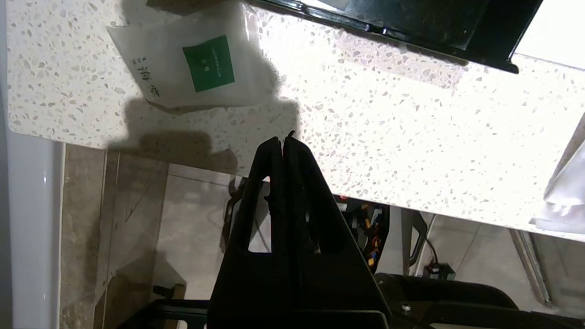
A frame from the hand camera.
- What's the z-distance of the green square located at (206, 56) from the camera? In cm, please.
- Around 20.1 cm.
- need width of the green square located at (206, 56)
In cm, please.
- Roughly 2.6 cm.
